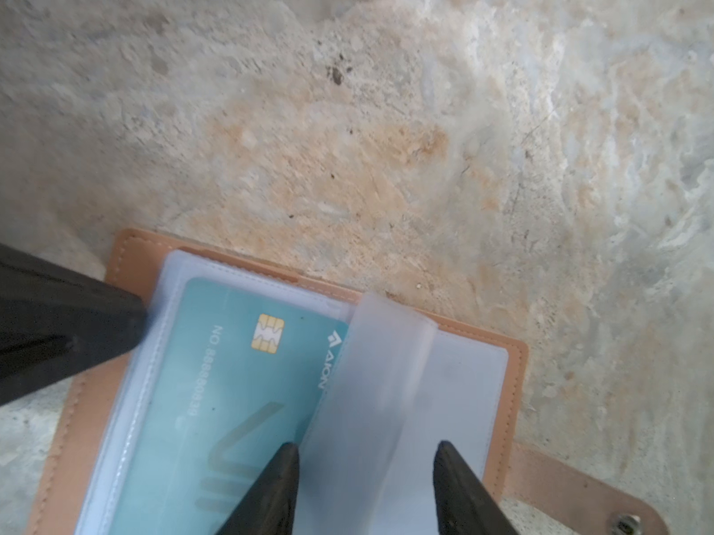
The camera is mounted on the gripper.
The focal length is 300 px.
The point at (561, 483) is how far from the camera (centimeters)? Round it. 12 cm
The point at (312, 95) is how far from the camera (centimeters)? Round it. 12 cm
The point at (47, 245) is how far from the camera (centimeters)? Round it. 10 cm
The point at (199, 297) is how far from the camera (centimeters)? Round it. 10 cm
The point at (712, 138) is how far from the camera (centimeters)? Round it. 16 cm
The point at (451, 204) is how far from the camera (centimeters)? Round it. 13 cm
